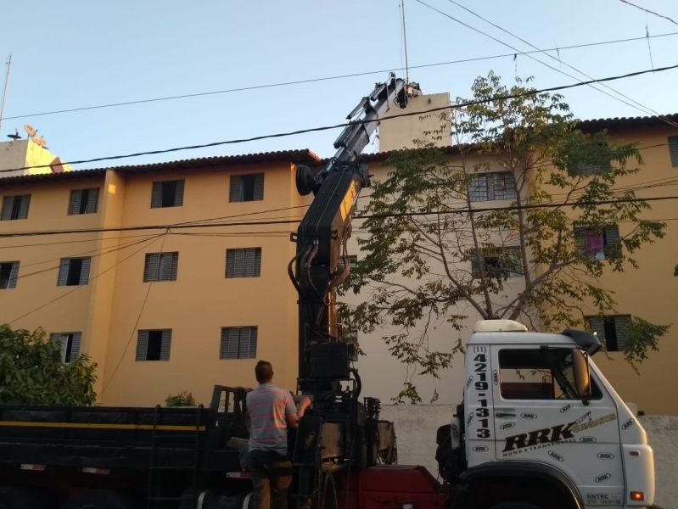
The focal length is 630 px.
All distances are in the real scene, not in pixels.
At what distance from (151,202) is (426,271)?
11710 millimetres

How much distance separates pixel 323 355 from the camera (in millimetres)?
7789

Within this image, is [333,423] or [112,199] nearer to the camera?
[333,423]

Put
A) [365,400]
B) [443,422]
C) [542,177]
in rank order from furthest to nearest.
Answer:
[542,177]
[443,422]
[365,400]

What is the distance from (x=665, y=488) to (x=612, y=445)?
6.59 m

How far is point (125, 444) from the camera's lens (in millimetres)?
7172

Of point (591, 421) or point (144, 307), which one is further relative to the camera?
point (144, 307)

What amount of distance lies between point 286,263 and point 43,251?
30.6 ft

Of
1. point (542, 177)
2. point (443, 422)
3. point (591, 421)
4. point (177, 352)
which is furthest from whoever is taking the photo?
point (177, 352)

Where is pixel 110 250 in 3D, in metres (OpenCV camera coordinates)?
(-8.01, -0.13, 21.95)

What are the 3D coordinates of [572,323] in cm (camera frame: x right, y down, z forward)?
(515, 153, 1381)

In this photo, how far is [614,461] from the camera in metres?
6.16

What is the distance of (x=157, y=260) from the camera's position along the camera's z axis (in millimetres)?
21656

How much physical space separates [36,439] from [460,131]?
11630 mm

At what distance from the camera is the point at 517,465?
626cm

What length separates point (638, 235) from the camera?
14.0m

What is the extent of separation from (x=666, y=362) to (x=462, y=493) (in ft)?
41.9

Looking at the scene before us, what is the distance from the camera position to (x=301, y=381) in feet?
26.3

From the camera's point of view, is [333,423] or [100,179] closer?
[333,423]

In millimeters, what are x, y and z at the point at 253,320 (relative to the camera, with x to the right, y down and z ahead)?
(-2742, 2104, 20016)

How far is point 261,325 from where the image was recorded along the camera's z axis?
19.9 meters

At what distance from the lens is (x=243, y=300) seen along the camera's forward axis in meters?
20.3

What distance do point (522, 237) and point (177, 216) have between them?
12378 millimetres
